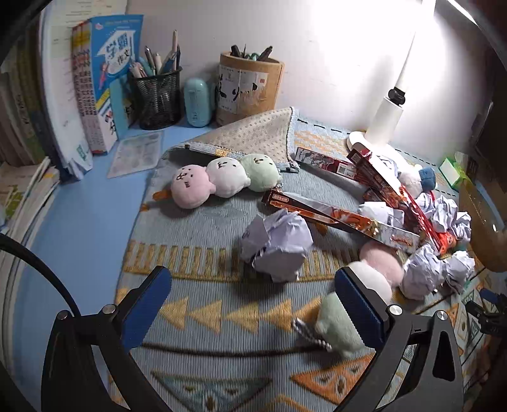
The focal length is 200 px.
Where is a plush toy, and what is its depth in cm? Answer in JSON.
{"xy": [226, 172], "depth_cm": 17.9}
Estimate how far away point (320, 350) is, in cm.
11.7
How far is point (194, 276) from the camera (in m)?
0.145
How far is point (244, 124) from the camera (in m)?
0.234
